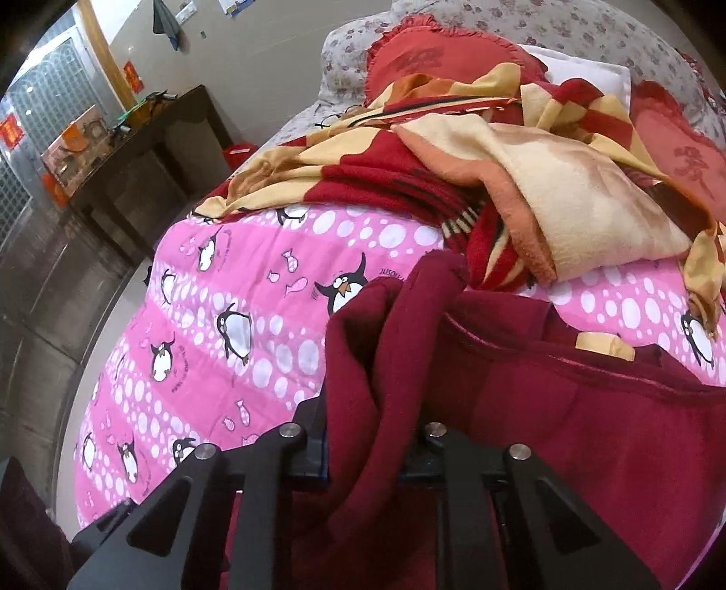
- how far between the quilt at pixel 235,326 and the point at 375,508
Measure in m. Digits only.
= 0.202
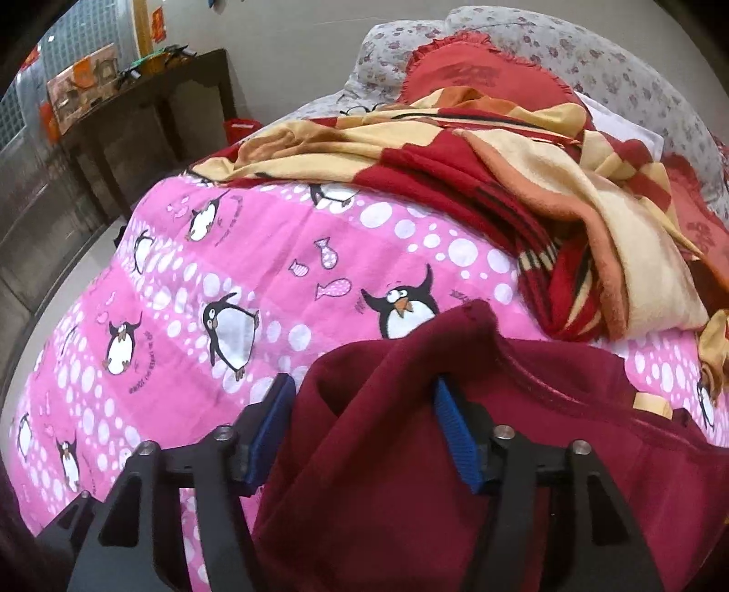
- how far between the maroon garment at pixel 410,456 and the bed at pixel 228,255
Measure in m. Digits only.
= 0.168
